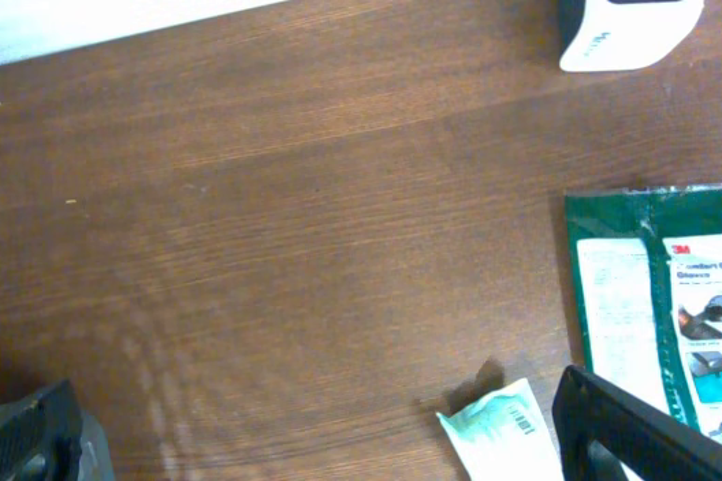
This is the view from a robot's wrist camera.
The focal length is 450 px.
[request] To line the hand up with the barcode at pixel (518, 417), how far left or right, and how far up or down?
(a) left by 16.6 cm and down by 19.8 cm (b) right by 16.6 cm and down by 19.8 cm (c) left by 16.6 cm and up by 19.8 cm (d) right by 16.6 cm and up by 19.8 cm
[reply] (b)
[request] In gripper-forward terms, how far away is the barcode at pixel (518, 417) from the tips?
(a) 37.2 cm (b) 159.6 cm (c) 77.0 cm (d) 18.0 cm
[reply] (d)
